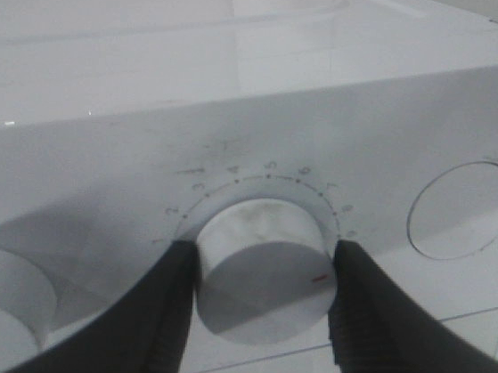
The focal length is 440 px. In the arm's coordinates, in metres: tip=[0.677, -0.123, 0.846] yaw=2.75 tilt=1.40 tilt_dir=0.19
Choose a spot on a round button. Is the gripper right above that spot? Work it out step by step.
Round button: pixel (463, 210)
Spot straight below the gripper: (263, 278)
Gap right in the picture ~ -0.008 m (measured in the arm's xy plane; from this camera angle, the point appears right of the landing spot)
Gap up in the picture ~ 0.002 m
Picture right, in the arm's axes = (cos(yaw), sin(yaw)) = (cos(2.75), sin(2.75)) = (-0.924, 0.382)
Picture up, in the arm's axes = (-sin(yaw), cos(yaw)) = (-0.382, -0.924)
Move = gap right * picture right + gap up * picture up = -0.008 * (-0.924, 0.382) + 0.002 * (-0.382, -0.924) = (0.007, -0.005) m
Goal = tip + move = (0.677, -0.123) + (0.007, -0.005) = (0.684, -0.128) m
Length of the move = sqrt(0.007**2 + (-0.005)**2) = 0.009 m
Lined up (within 0.02 m)? 0.009 < 0.02, so yes
